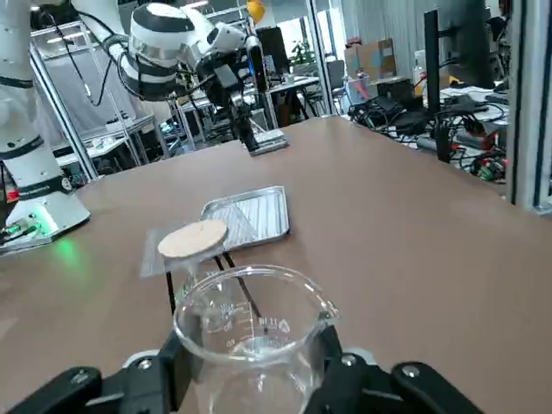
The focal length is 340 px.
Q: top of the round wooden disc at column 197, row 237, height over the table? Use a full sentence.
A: The top of the round wooden disc at column 197, row 237 is 13.9 centimeters above the table.
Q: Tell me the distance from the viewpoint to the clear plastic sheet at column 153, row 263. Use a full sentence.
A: Seen from the camera, the clear plastic sheet at column 153, row 263 lies at a depth of 62.5 centimeters.
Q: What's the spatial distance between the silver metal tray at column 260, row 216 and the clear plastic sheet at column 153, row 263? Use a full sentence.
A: The clear plastic sheet at column 153, row 263 lies at a distance from the silver metal tray at column 260, row 216 of about 22.4 centimeters.
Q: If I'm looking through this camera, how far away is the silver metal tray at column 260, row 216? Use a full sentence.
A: In camera coordinates, the silver metal tray at column 260, row 216 has a depth of 69.2 centimeters.
